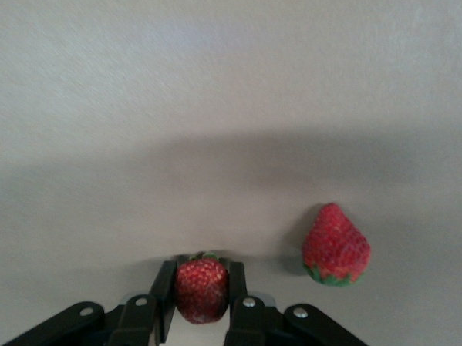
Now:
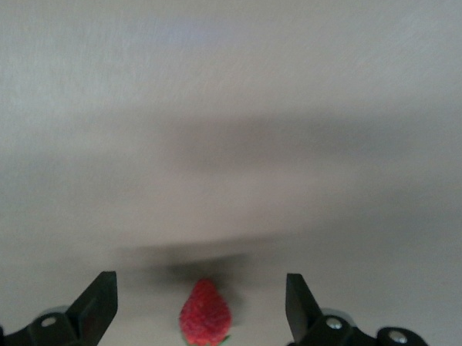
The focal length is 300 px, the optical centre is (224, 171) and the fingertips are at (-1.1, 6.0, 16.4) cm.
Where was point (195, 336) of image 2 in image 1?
[333, 264]
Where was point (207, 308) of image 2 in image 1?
[346, 232]
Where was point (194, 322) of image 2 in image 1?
[331, 247]
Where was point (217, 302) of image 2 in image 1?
[354, 228]
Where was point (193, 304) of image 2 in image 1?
[325, 228]
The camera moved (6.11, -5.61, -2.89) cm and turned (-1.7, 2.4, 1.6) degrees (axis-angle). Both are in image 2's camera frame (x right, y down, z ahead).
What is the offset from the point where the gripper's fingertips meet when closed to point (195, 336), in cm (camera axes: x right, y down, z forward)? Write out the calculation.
In image 1: (333, 264)
Lens distortion: small
With the camera's turn undone = (333, 264) rotated by (1.7, -2.4, -1.6) degrees = (320, 250)
Shift in x = 320 - 195 = 125 px
Pixels from centre = 320 - 224 = 96 px
Depth = (focal length * move right - pixels from centre * move ahead) / shift = (300 * 6.11 - 96 * (-2.89)) / 125 = (1833 - (-277.44)) / 125 = 2110.44 / 125 = 16.9 cm
Right of the camera = (x - centre x) * depth / focal length = (195 - 224) * 16.9 / 300 = -1.6 cm
Down from the camera = (y - centre y) * depth / focal length = (336 - 171) * 16.9 / 300 = 9.3 cm
From the fingertips = (right, down, depth) - fingertips = (-1.6, 9.3, 16.9) - (-1.1, 6.0, 16.4) = (-0.5, 3.3, 0.5) cm
Between the fingers? no
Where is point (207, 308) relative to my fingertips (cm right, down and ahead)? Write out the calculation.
In image 1: (346, 232)
Lens distortion: small
With the camera's turn undone = (346, 232) rotated by (1.7, -2.4, -1.6) degrees = (332, 219)
Shift in x = 332 - 207 = 125 px
Pixels from centre = 332 - 224 = 108 px
Depth = (focal length * move right - pixels from centre * move ahead) / shift = (300 * 6.11 - 108 * (-2.89)) / 125 = (1833 - (-312.12)) / 125 = 2145.12 / 125 = 17.2 cm
Right of the camera = (x - centre x) * depth / focal length = (207 - 224) * 17.2 / 300 = -1.0 cm
Down from the camera = (y - centre y) * depth / focal length = (308 - 171) * 17.2 / 300 = 7.9 cm
From the fingertips = (right, down, depth) - fingertips = (-1.0, 7.9, 17.2) - (-1.1, 6.0, 16.4) = (0.1, 1.9, 0.8) cm
Between the fingers? no
